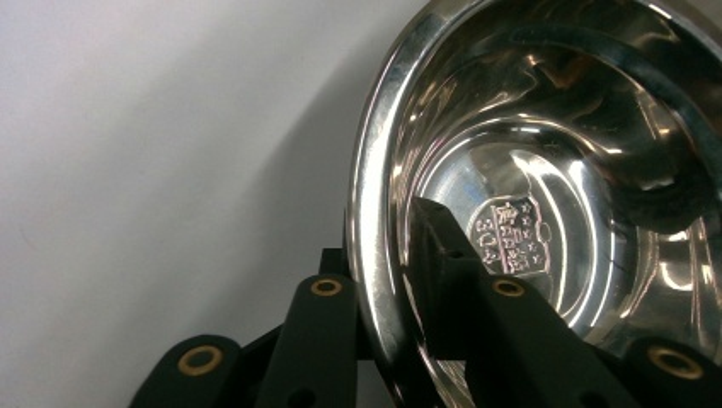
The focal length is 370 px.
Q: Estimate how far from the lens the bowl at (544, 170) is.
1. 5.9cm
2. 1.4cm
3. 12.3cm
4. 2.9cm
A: 3
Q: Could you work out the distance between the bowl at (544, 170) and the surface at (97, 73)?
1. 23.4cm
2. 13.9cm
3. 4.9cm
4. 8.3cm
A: 2
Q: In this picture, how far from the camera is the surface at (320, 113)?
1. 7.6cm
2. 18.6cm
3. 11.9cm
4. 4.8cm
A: 3
